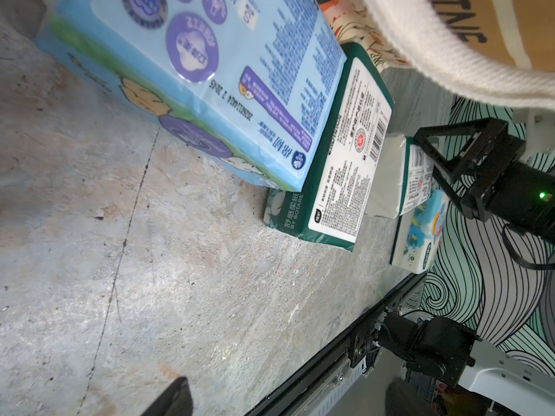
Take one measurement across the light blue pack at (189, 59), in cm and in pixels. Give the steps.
Actual size ≈ 14.2 cm
Edge pixels: (45, 16), (332, 102)
Apparent size = sqrt((332 - 45)^2 + (102 - 16)^2) = 300 px
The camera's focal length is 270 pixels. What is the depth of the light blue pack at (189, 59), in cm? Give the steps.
Distance from the camera = focal length * actual size / apparent size = 270 * 14.2 / 300 = 12.8 cm
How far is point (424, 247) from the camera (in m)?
0.452
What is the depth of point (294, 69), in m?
0.152
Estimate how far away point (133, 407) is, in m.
0.188
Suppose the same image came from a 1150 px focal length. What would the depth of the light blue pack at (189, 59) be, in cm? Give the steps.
Distance from the camera = focal length * actual size / apparent size = 1150 * 14.2 / 300 = 54.4 cm
